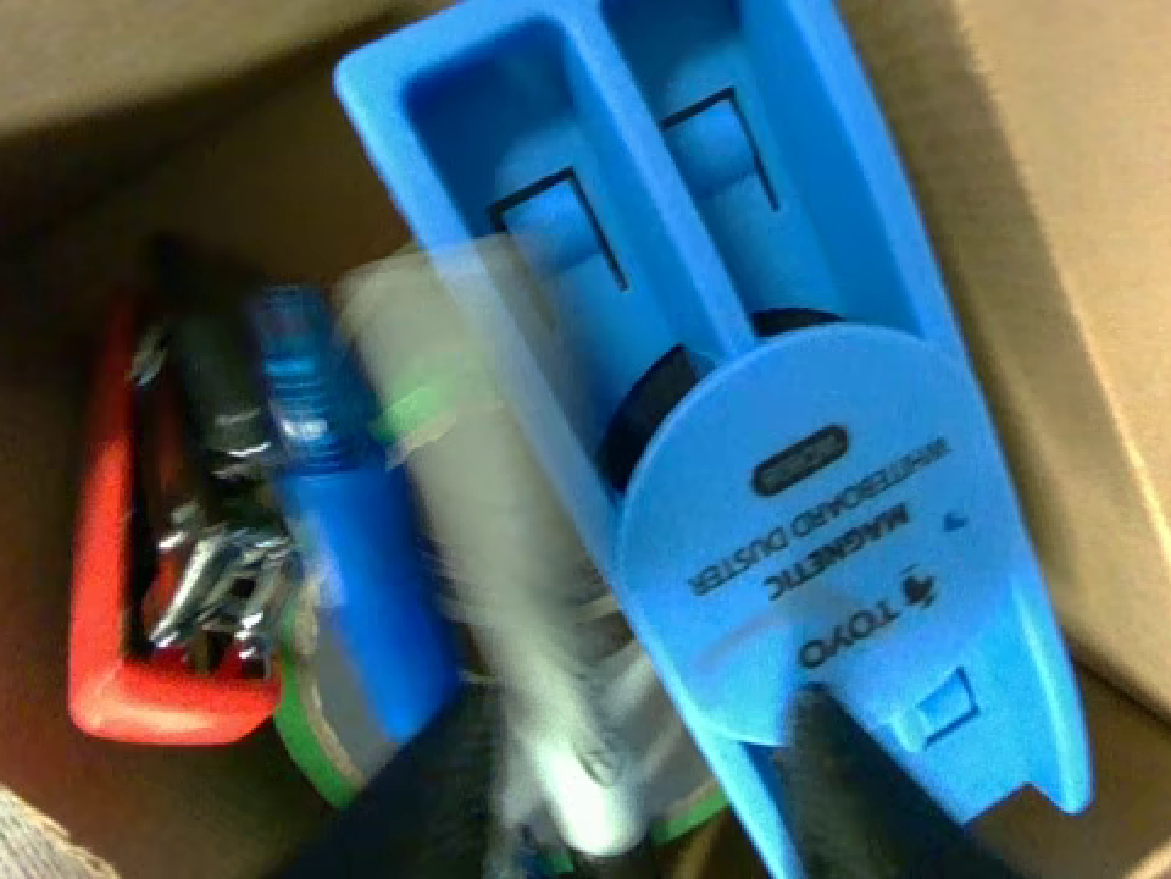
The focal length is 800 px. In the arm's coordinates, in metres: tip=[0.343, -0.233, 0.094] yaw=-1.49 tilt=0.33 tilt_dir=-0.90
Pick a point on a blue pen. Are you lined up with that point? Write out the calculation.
Blue pen: pixel (345, 496)
Spot straight below the gripper: (636, 700)
Offset right in the picture: about -0.032 m
Offset up in the picture: about 0.030 m
Picture right, in the arm's axes = (cos(yaw), sin(yaw)) = (cos(-1.49), sin(-1.49)) = (0.081, -0.997)
Picture up, in the arm's axes = (-sin(yaw), cos(yaw)) = (0.997, 0.081)
Move = offset right * picture right + offset up * picture up = -0.032 * (0.081, -0.997) + 0.030 * (0.997, 0.081) = (0.027, 0.034) m
Target = tip + move = (0.343, -0.233) + (0.027, 0.034) = (0.370, -0.199) m
Length of the move = sqrt(0.027^2 + 0.034^2) = 0.043 m
Lined up (within 0.02 m)? 0.043 >= 0.02, so no
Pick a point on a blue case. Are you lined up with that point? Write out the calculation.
Blue case: pixel (647, 133)
Spot straight below the gripper: (636, 700)
Offset right in the picture: about 0.002 m
Offset up in the picture: about 0.067 m
Picture right, in the arm's axes = (cos(yaw), sin(yaw)) = (cos(-1.49), sin(-1.49)) = (0.081, -0.997)
Picture up, in the arm's axes = (-sin(yaw), cos(yaw)) = (0.997, 0.081)
Move = offset right * picture right + offset up * picture up = 0.002 * (0.081, -0.997) + 0.067 * (0.997, 0.081) = (0.067, 0.003) m
Target = tip + move = (0.343, -0.233) + (0.067, 0.003) = (0.410, -0.230) m
Length of the move = sqrt(0.067^2 + 0.003^2) = 0.067 m
Lined up (within 0.02 m)? 0.067 >= 0.02, so no
